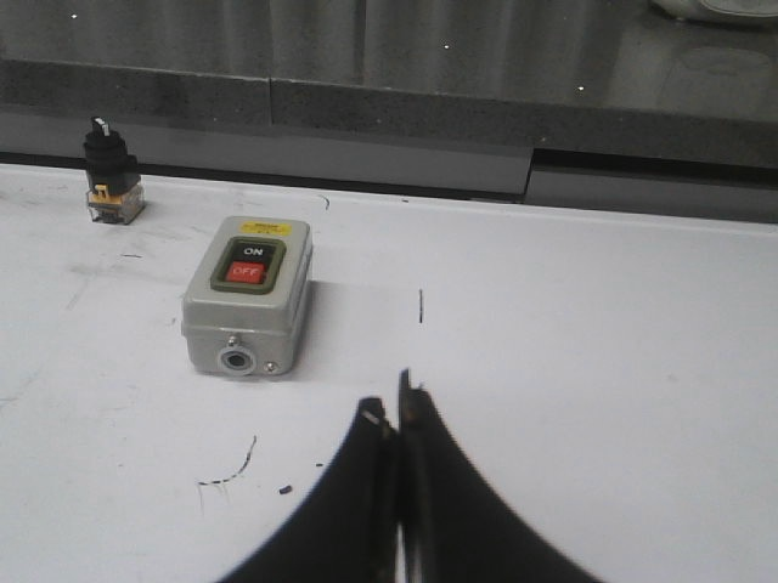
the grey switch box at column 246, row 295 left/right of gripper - left
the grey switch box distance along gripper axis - 189 millimeters
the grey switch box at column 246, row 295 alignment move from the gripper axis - 77 millimeters left, 47 millimeters down
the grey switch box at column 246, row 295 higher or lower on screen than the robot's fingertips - higher
